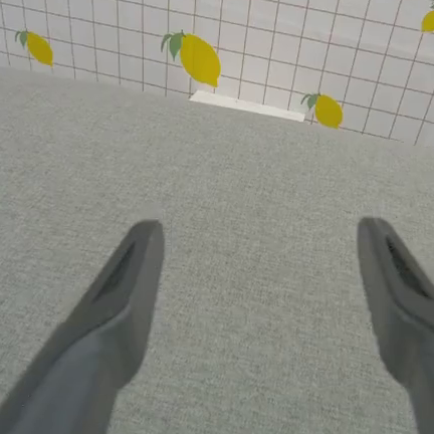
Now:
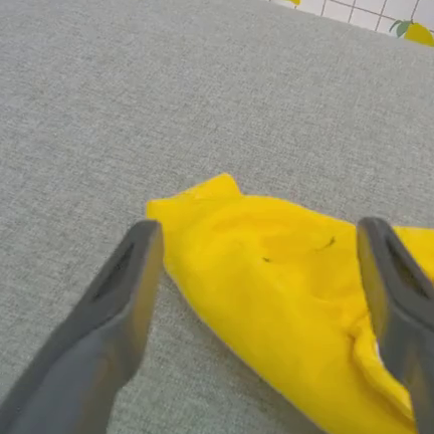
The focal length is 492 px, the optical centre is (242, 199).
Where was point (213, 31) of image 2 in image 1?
[123, 133]
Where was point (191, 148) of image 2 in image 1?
[103, 241]
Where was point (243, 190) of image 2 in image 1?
hidden
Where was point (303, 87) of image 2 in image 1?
[202, 176]
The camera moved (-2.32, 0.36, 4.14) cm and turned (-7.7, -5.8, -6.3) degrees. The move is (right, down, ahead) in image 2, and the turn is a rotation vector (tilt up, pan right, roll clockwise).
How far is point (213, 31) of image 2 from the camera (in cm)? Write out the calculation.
In image 1: (123, 133)
Lens distortion: small
Corrected for the turn = (123, 133) rotated by (7.7, 5.8, 6.3) degrees = (184, 56)
Disparity in x = 184 - 213 = -29 px
Pixels from centre = 184 - 242 = -58 px
Depth = (focal length · move right - pixels from centre · move ahead) / disparity = (492 · (-2.32) - (-58) · 4.14) / (-29) = (-1141.44 - (-240.12)) / (-29) = -901.32 / (-29) = 31.1 cm
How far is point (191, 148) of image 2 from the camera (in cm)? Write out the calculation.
In image 1: (103, 241)
Lens distortion: small
Corrected for the turn = (103, 241) rotated by (7.7, 5.8, 6.3) degrees = (155, 162)
Disparity in x = 155 - 191 = -36 px
Pixels from centre = 155 - 242 = -87 px
Depth = (focal length · move right - pixels from centre · move ahead) / disparity = (492 · (-2.32) - (-87) · 4.14) / (-36) = (-1141.44 - (-360.18)) / (-36) = -781.26 / (-36) = 21.7 cm
